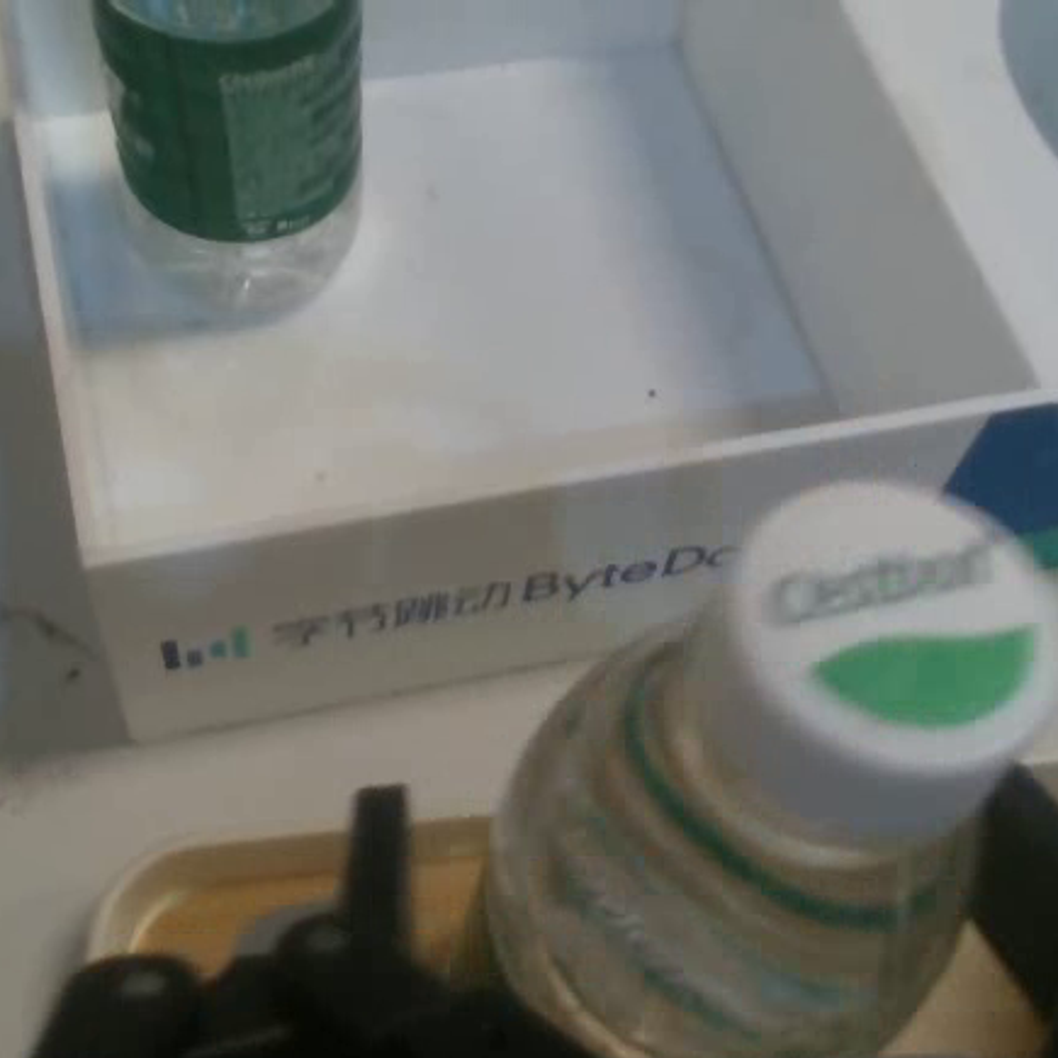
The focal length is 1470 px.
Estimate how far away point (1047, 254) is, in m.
0.321
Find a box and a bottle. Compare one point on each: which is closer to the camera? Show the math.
Box: pixel (597, 339), depth ≈ 39.7 cm
Bottle: pixel (234, 96), depth ≈ 32.0 cm
Comparison: 32.0 < 39.7
Closer to the camera: bottle
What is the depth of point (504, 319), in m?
0.398
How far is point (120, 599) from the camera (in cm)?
27.7
